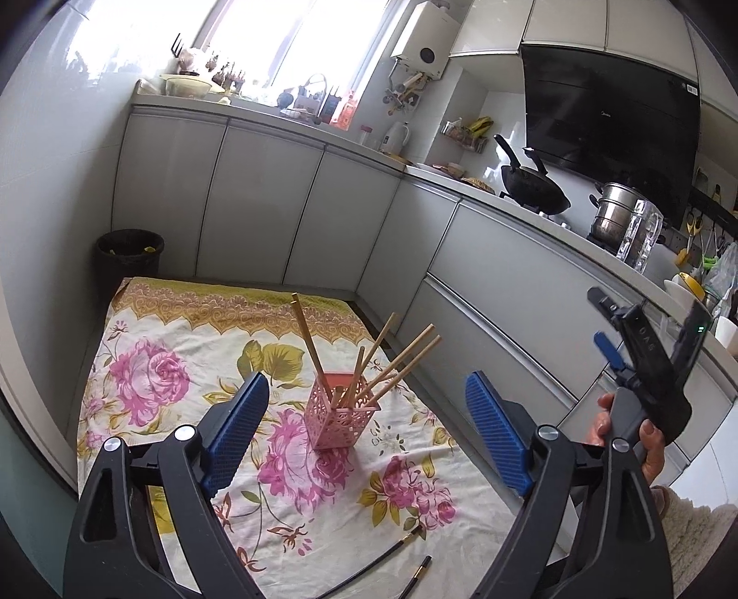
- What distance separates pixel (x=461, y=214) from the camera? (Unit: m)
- 0.968 m
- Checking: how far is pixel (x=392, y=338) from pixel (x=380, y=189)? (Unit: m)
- 0.681 m
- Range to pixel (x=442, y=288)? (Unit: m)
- 1.031 m
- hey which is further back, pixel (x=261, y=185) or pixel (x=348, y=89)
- Pixel (x=348, y=89)
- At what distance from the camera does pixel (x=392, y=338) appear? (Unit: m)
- 1.268 m
